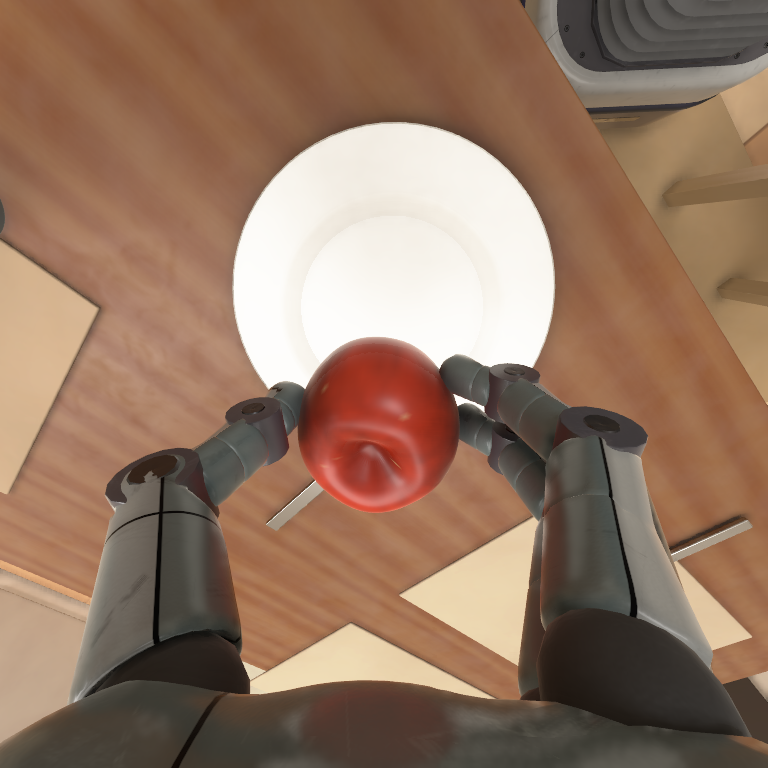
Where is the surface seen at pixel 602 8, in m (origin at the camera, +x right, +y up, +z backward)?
(0.354, 0.608, -0.485)

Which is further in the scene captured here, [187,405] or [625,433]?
[187,405]

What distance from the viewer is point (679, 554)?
38.0 cm

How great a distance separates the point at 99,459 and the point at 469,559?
1.558ft

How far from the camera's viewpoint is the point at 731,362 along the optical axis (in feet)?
0.905

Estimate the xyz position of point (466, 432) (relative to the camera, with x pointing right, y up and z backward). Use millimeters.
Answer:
(33, -20, -121)

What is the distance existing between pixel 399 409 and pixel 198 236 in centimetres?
24.8

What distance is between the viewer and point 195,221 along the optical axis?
237 millimetres

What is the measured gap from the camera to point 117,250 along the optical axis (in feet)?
0.816

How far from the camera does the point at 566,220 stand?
0.230 meters

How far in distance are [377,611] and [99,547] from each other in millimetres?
414

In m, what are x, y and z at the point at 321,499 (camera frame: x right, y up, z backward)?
(-0.077, -0.142, -0.368)

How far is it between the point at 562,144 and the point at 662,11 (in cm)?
49.3

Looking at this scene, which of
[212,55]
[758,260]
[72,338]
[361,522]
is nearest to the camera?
[212,55]

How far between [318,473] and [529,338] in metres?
0.216

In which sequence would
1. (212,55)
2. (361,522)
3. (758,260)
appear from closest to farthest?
(212,55), (361,522), (758,260)

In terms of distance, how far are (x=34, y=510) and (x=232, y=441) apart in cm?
53.2

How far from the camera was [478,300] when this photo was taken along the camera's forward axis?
0.829 feet

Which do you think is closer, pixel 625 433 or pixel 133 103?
pixel 625 433

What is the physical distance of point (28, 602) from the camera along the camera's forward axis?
5.534 feet

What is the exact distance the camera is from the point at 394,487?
0.367ft

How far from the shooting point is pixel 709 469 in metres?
0.331

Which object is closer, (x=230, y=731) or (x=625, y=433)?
(x=230, y=731)
